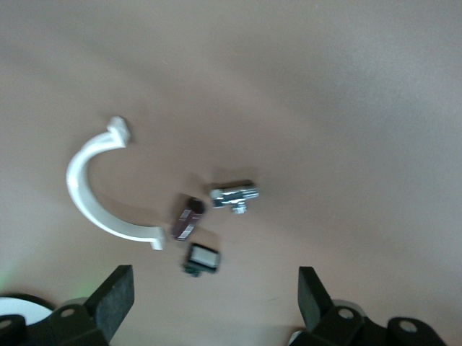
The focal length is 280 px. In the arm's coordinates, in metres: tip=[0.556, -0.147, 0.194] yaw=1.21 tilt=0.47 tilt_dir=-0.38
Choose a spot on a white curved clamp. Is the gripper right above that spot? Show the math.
White curved clamp: pixel (116, 137)
Going straight down, the gripper lands at: (225, 139)
Gap right in the picture ≈ -0.120 m
Gap up in the picture ≈ 0.015 m
Picture right, in the arm's axes = (cos(yaw), sin(yaw)) = (cos(1.21), sin(1.21)) = (0.353, 0.936)
Picture up, in the arm's axes = (-sin(yaw), cos(yaw)) = (-0.936, 0.353)
Move = gap right · picture right + gap up · picture up = -0.120 · (0.353, 0.936) + 0.015 · (-0.936, 0.353) = (-0.056, -0.107) m
Goal = tip + move = (0.556, -0.147) + (-0.056, -0.107) = (0.500, -0.254) m
Distance to move = √((-0.056)² + (-0.107)²) = 0.121 m
Lined up (within 0.02 m)? 0.121 ≥ 0.02, so no
